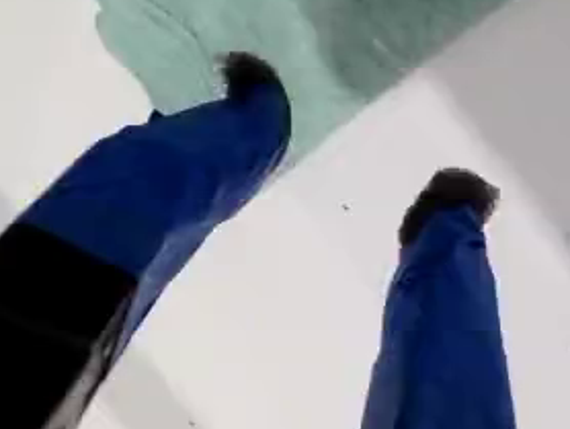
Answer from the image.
**Estimate, in the real 3D scene, the distance from point 564,42 to point 558,230. Use mm. Just the number.**
40

**Work out how far point 564,42 is from the camera's viewpoint. Use mm. Just the number.**
176

**Given point 140,9 and point 558,230, return the one farther from the camera.**
point 140,9

**Could you work out the distance between point 394,132 and point 140,9, in mm? Just the number.**
64

**Point 394,132: more than 91 mm from the lens or not? Return a boolean.**
true

**What's the range from the camera to point 191,79, in mm? Just the number.**
228

